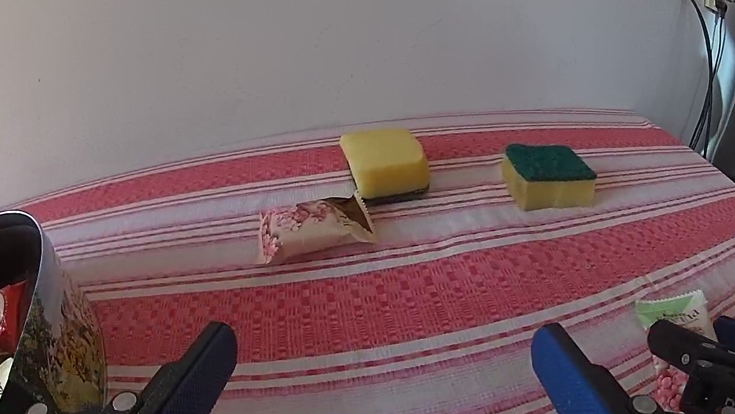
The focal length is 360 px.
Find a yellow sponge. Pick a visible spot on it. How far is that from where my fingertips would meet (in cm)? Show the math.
Where the fingertips would meet: at (379, 313), depth ~ 13.1 cm
Yellow sponge: at (386, 160), depth ~ 25.0 cm
Forward = object depth - fingertip depth = 25.0 - 13.1 = 11.9 cm
Right of the fingertips ~ 0.5 cm
Down from the fingertips ~ -7.5 cm
Distance = sqrt(forward**2 + right**2 + down**2) = sqrt(11.9**2 + 0.5**2 + (-7.5)**2) = 14.1 cm
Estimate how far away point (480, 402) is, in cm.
13.7
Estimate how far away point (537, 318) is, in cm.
17.2
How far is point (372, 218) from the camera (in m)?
0.242
